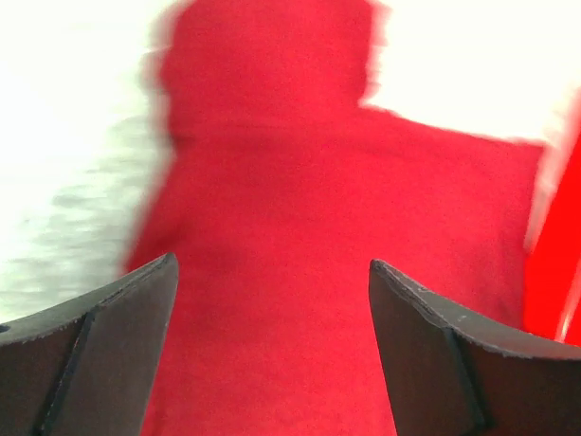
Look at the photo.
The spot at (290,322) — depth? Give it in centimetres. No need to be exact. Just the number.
33

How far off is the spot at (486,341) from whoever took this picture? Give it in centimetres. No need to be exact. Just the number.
7

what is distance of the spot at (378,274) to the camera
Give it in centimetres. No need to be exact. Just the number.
13

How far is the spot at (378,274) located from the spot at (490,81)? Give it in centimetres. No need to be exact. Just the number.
42

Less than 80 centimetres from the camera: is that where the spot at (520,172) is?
yes

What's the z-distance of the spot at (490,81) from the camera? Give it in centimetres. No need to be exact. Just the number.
44

